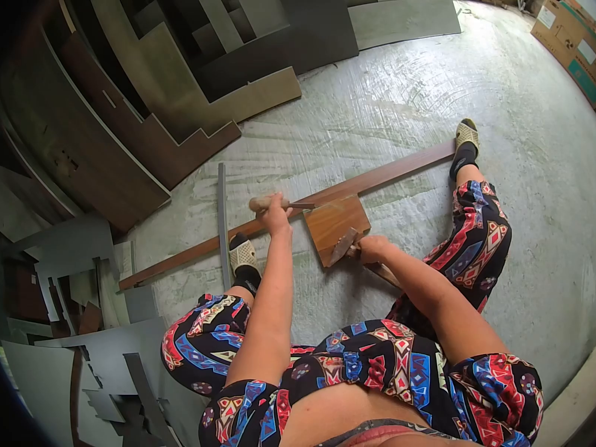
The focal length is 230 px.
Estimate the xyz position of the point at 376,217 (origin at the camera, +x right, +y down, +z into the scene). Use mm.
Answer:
(233, -16, 650)

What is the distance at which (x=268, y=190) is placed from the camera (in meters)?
0.744

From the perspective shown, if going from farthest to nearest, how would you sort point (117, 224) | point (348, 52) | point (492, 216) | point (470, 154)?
1. point (117, 224)
2. point (348, 52)
3. point (470, 154)
4. point (492, 216)

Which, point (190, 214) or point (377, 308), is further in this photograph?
point (190, 214)

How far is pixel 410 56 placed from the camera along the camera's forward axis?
73.9cm

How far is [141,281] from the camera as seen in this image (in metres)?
0.817

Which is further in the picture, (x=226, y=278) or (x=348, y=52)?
(x=348, y=52)

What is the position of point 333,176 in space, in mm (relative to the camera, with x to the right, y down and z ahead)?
(110, -147, 704)

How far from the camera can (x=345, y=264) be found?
0.635 m

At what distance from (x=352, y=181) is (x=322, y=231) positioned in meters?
0.181

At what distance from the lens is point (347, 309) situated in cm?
62.5

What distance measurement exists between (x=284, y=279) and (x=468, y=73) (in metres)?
1.159

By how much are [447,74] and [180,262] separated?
1371mm

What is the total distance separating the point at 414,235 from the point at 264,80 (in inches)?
29.29

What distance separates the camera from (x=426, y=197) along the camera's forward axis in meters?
0.627

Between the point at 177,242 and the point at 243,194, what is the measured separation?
33.6cm

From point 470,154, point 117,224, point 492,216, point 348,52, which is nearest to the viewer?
point 492,216

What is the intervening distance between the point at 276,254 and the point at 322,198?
28.4 cm

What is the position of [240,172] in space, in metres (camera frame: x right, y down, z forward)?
(-0.208, -0.178, 0.788)

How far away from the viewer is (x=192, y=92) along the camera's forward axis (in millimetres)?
675

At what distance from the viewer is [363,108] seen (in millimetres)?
728

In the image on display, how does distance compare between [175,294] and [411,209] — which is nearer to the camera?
[411,209]

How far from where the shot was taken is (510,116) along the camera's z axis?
58.3 cm
